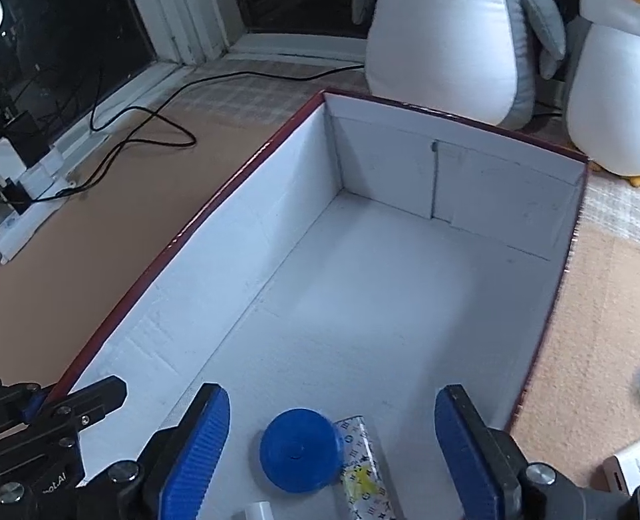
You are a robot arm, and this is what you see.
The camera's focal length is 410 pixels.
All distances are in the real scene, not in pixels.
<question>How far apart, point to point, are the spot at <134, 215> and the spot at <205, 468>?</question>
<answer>35.8 cm</answer>
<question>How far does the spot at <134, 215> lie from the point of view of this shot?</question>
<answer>39.5 cm</answer>
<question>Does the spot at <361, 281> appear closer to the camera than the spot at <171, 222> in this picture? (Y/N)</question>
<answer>Y</answer>
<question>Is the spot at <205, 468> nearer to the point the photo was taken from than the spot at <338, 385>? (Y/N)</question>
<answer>Y</answer>
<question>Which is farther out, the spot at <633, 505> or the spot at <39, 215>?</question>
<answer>the spot at <39, 215></answer>
